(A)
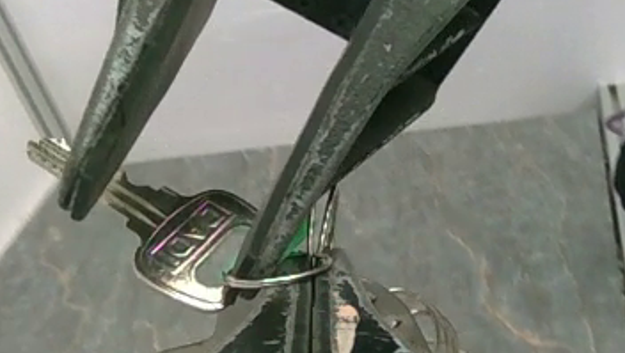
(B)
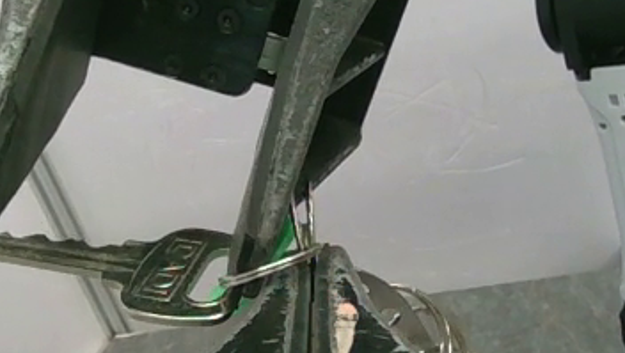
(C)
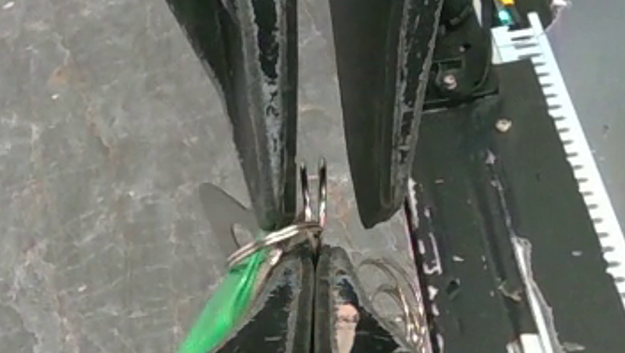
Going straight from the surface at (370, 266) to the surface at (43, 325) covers 220 mm.
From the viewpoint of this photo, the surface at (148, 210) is 554 mm away.
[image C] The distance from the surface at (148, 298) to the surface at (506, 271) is 234 mm.
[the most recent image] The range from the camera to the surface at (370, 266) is 499 mm.
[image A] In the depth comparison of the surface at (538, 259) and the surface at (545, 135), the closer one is the surface at (538, 259).
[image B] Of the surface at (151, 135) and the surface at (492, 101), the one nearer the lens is the surface at (492, 101).
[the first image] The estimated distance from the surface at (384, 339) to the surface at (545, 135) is 786 mm.
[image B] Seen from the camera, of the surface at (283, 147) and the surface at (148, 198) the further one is the surface at (148, 198).
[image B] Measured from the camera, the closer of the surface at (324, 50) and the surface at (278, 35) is the surface at (324, 50).
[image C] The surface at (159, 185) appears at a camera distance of 566 mm.
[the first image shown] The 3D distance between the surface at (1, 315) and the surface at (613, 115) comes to 704 mm.
